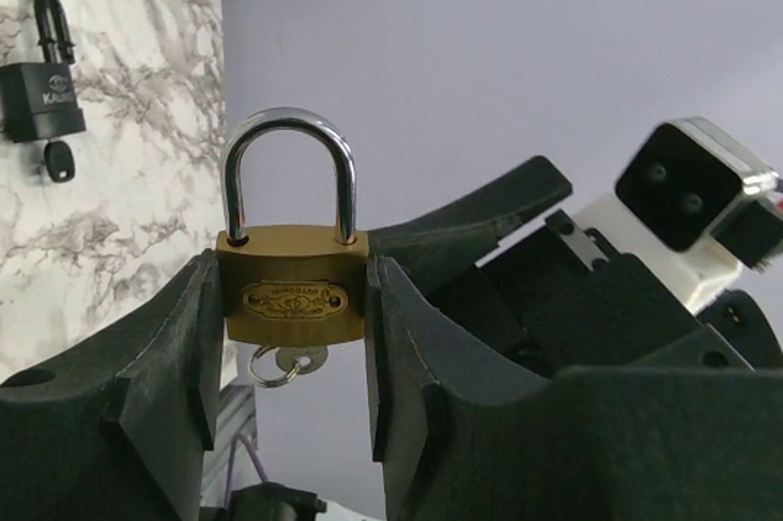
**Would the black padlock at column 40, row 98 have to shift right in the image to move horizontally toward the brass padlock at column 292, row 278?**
Yes.

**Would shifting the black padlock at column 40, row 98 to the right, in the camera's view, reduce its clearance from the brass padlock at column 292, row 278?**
Yes.

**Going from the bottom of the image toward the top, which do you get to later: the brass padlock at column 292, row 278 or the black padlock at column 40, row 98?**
The black padlock.

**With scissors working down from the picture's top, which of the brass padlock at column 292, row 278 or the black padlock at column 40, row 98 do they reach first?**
The black padlock.

